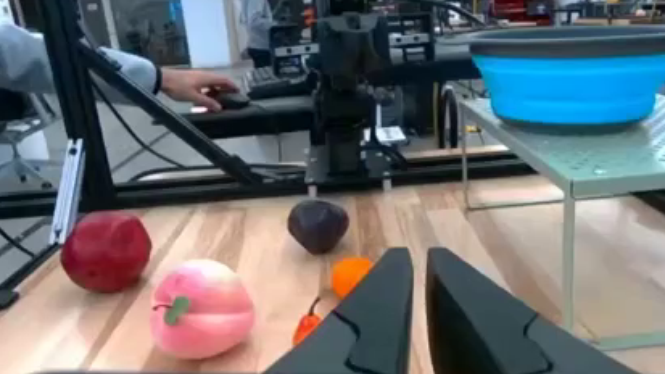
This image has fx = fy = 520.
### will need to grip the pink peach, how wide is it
roughly 75 millimeters

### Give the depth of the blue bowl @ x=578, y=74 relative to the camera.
Depth: 399 millimeters.

